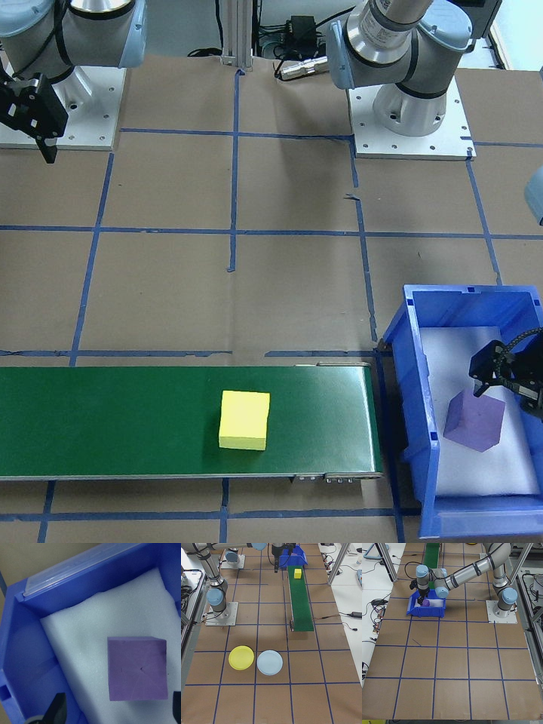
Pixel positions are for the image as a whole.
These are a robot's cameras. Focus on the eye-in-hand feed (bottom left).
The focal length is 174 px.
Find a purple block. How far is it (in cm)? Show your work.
Location: (138, 668)
Edges: (108, 669), (166, 668)
Apparent size = sqrt((166 - 108)**2 + (669 - 668)**2) = 58 px
Real size ~ 5.6 cm
Distance from the camera = focal length * real size / apparent size = 174 * 5.6 / 58 = 16.8 cm
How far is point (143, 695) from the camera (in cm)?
16.9
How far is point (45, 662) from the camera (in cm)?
19.9
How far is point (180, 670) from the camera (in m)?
0.229
